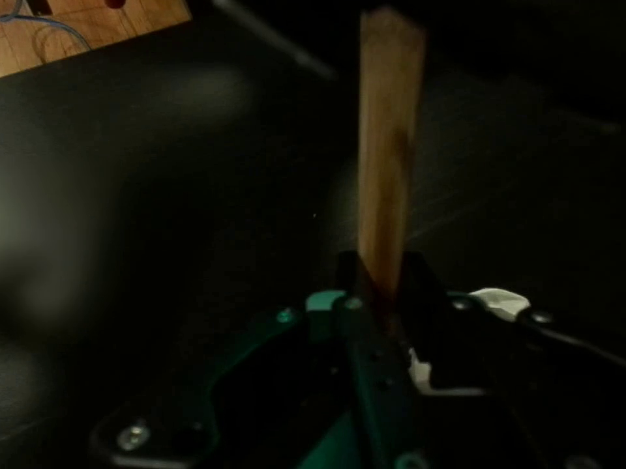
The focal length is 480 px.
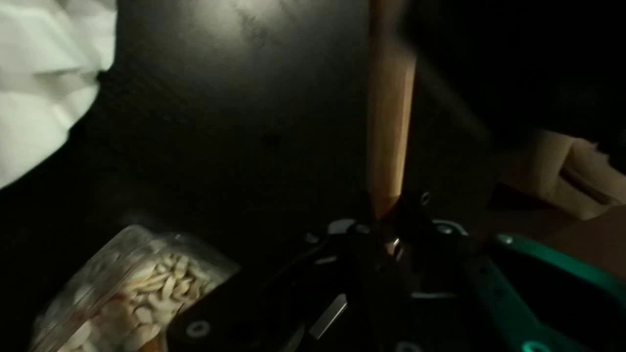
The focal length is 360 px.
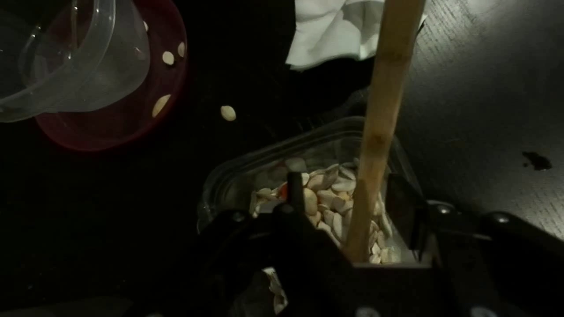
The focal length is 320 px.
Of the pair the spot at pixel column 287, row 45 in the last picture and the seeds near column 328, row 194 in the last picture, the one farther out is the spot at pixel column 287, row 45 in the last picture.
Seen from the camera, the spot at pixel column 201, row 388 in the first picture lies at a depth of 9.3cm.
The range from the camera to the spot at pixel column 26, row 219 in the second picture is 21.6cm.
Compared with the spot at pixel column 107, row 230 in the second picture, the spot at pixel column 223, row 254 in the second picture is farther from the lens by 6.8cm.
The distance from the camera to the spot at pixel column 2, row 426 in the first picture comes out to 24.7cm.
